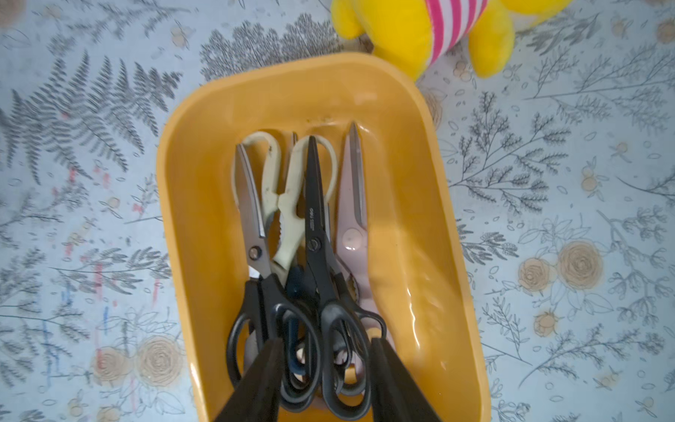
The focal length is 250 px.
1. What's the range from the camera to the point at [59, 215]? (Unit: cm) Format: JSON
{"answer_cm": 19.4}
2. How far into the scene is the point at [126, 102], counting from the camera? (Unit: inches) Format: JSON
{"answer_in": 7.9}
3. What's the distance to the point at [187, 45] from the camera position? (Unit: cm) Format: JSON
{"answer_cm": 20.5}
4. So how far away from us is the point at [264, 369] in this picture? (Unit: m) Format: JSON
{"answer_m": 0.075}
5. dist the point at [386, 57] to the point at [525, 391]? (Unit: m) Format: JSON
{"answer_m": 0.272}
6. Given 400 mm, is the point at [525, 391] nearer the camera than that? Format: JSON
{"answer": true}
